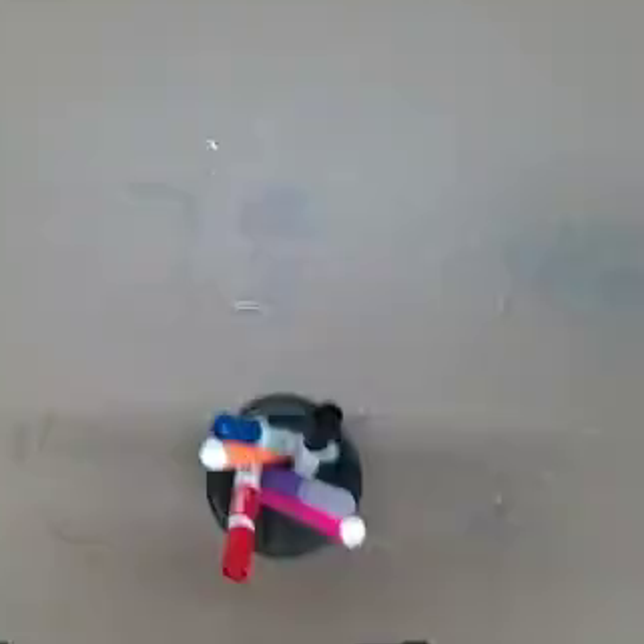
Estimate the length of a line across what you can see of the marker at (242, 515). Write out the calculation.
Real span ≈ 6.5 cm
Edge pixels: (234, 580), (249, 469)
Apparent span = √((249 - 234)² + (580 - 469)²) = 112 px
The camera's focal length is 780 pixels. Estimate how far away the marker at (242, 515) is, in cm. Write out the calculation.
Distance = focal length × real span / apparent span = 780 × 6.5 / 112 = 45.3 cm
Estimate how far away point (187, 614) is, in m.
0.563
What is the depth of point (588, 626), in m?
0.552
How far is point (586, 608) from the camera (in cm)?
55.0
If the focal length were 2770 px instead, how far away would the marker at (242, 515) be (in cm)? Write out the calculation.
Distance = focal length × real span / apparent span = 2770 × 6.5 / 112 = 160.8 cm
